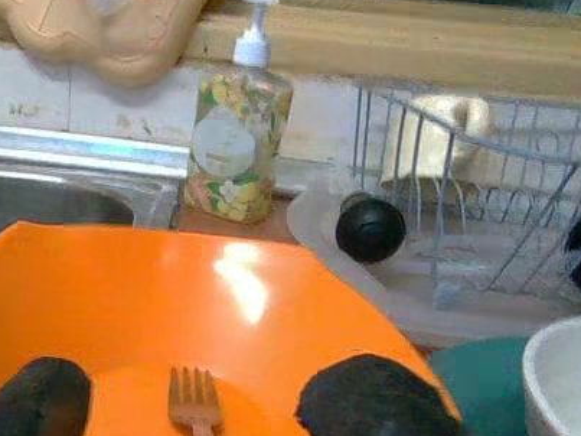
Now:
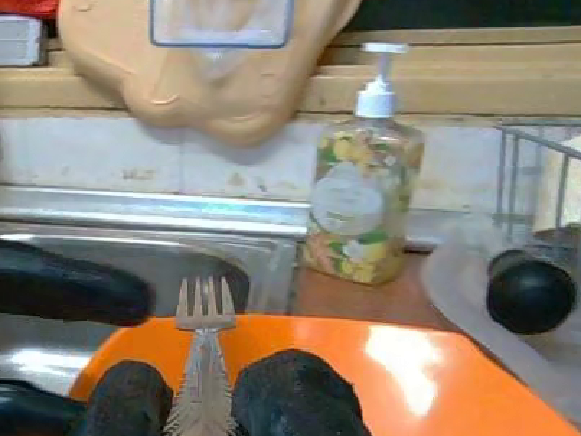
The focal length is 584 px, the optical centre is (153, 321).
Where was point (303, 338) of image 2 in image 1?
[173, 252]
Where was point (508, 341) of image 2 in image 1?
[352, 268]
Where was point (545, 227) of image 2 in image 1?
[389, 178]
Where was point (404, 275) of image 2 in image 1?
[273, 217]
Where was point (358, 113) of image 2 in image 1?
[235, 59]
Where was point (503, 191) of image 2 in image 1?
[358, 145]
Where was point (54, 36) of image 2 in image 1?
out of view
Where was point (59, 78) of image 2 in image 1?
out of view
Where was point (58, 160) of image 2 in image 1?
out of view
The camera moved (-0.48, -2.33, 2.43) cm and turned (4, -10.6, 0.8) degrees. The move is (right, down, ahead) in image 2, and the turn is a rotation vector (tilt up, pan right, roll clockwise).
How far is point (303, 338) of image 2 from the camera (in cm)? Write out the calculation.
Match in image 1: (173, 252)
Lens distortion: small
Without the rotation = (173, 252) rotated by (-4, 10.6, -0.8) degrees = (282, 291)
Shift in y = 291 − 338 = -47 px
Pixels from centre = 291 − 321 = -30 px
Depth = (focal length × move down − pixels from centre × move ahead) ÷ shift = (584 × (-2.33) − (-30) × 2.43) ÷ (-47) = (-1360.72 − (-72.9)) ÷ (-47) = -1287.82 ÷ (-47) = 27.4 cm
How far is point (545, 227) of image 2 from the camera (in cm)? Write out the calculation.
Match in image 1: (389, 178)
Lens distortion: small
Without the rotation = (389, 178) rotated by (-4, 10.6, -0.8) degrees = (519, 204)
Shift in x = 519 − 545 = -26 px
Pixels from centre = 519 − 153 = 366 px
Depth = (focal length × move right − pixels from centre × move ahead) ÷ shift = (584 × (-0.48) − 366 × 2.43) ÷ (-26) = (-280.32 − 889.38) ÷ (-26) = -1169.7 ÷ (-26) = 45.0 cm
